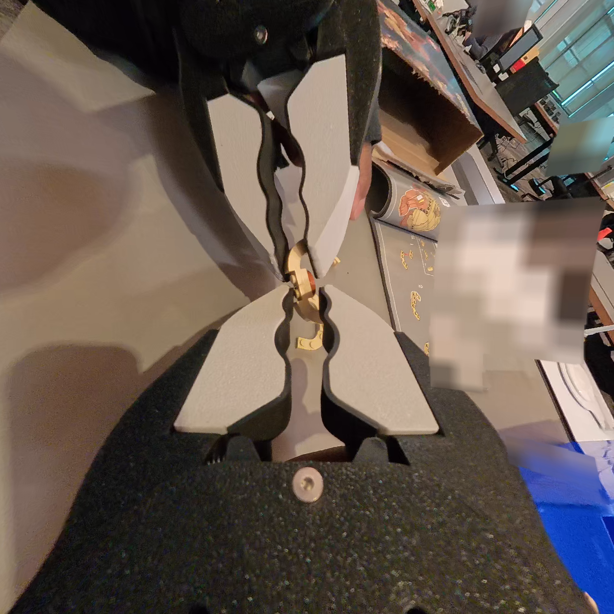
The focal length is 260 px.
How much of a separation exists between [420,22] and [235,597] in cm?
383.8

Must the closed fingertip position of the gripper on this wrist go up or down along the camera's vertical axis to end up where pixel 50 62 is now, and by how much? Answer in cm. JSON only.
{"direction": "up", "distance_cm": 15.8}

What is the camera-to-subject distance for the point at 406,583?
39 mm

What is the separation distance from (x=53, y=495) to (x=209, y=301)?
0.109 metres

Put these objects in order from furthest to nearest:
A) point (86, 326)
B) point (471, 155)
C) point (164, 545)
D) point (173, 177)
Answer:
point (471, 155), point (173, 177), point (86, 326), point (164, 545)

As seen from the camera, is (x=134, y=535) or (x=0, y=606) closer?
(x=134, y=535)

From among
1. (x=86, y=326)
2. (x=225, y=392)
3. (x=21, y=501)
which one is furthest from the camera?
(x=86, y=326)

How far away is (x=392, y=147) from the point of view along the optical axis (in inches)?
15.59

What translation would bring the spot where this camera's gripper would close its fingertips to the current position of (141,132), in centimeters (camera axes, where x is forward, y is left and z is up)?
(4.7, 12.2, 12.0)

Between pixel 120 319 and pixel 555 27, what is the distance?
797.7 centimetres

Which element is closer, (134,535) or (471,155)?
(134,535)

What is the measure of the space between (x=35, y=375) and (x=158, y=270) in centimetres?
7.5

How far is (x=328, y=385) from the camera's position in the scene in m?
0.074

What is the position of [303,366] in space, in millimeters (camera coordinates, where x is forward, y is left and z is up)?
(181, 3, -42)

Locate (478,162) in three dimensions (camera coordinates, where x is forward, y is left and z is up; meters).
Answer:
(0.607, -0.404, 0.339)

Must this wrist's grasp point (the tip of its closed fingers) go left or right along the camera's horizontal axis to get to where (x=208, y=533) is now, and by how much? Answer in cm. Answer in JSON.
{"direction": "left", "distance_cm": 1.6}

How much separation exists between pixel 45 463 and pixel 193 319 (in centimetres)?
8.6

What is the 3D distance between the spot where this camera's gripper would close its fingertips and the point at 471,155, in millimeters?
689

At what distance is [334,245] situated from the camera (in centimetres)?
13.1

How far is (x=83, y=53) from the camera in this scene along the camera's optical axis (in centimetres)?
19.2

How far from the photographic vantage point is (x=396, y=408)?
68mm

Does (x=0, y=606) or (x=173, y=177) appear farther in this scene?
(x=173, y=177)

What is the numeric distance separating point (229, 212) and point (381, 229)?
167 millimetres

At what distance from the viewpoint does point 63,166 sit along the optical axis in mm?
155

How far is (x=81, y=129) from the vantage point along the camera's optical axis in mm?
169

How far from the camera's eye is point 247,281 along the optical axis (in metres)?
0.186

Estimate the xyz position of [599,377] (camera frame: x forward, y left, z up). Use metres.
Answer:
(1.439, -1.632, -0.394)
